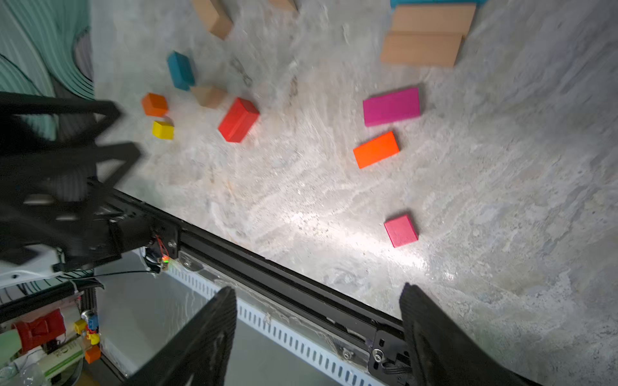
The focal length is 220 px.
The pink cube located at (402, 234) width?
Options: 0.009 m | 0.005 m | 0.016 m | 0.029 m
0.029 m

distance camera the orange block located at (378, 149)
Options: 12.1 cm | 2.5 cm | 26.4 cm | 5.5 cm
26.4 cm

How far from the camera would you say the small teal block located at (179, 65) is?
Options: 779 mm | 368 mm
368 mm

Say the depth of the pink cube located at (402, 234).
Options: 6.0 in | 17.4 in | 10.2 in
10.2 in

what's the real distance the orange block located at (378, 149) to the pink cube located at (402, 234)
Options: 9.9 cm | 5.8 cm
9.9 cm

